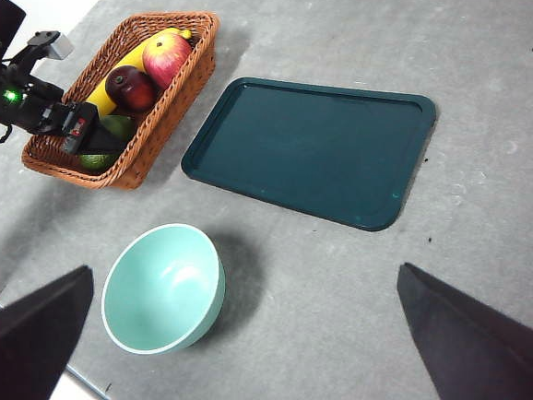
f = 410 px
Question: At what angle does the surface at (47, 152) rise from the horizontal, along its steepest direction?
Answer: About 71°.

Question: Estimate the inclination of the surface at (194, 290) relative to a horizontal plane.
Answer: About 0°.

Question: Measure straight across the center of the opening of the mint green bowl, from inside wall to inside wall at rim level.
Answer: About 4.3 in.

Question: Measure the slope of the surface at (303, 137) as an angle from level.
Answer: About 1°.

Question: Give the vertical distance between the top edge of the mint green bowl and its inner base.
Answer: About 2.1 in.

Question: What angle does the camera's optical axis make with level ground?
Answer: About 54°.

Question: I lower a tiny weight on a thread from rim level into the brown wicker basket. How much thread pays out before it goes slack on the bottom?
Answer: About 2.0 in.

